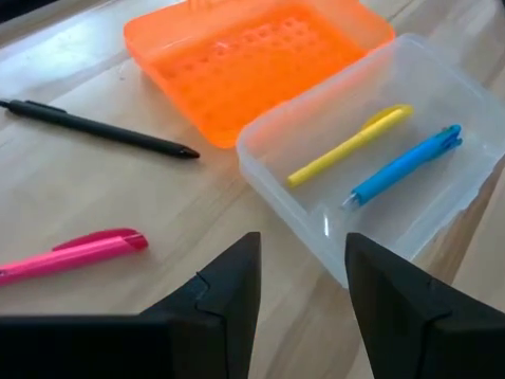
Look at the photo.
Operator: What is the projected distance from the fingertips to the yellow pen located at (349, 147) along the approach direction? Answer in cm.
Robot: 17.2 cm
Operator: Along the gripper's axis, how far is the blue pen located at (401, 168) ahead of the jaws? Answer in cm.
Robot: 16.1 cm
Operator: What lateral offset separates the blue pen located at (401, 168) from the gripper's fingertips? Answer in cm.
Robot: Right 8.7 cm
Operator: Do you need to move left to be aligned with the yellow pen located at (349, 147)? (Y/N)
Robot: N
